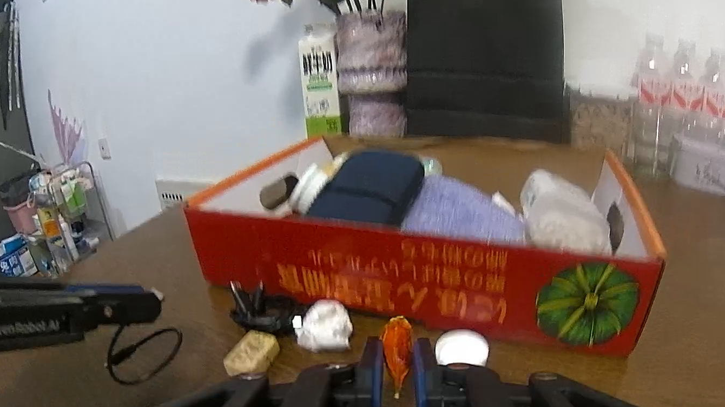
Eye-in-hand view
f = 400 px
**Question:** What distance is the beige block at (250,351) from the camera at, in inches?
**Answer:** I'd estimate 8.9 in.

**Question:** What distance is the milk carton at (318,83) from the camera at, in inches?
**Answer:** I'd estimate 27.7 in.

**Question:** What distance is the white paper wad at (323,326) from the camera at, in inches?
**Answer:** I'd estimate 9.3 in.

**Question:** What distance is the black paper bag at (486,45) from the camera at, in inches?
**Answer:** I'd estimate 21.6 in.

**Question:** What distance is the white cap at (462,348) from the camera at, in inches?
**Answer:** I'd estimate 8.8 in.

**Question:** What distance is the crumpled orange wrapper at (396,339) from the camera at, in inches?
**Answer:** I'd estimate 5.4 in.

